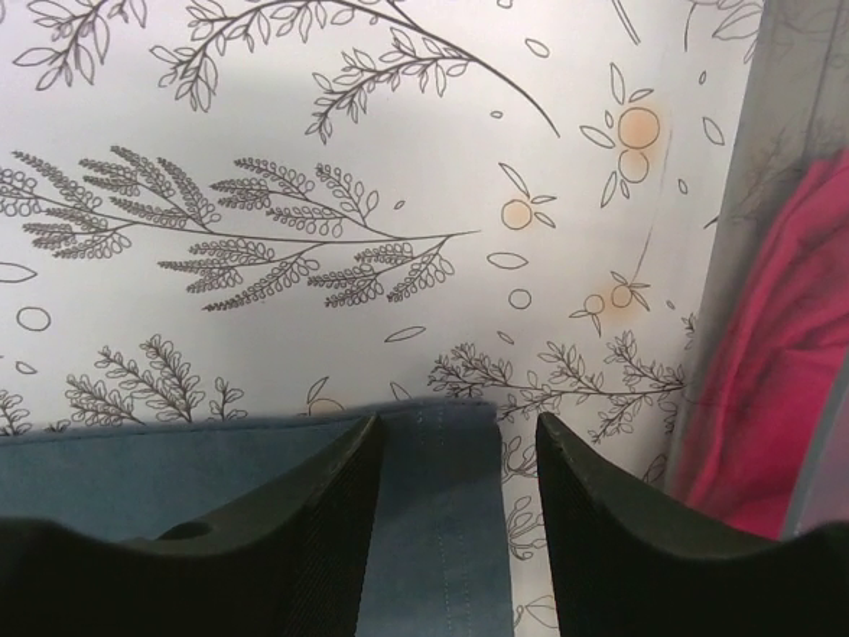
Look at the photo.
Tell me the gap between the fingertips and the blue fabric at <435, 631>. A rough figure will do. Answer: 7cm.
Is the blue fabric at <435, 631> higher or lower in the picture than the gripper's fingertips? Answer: Lower.
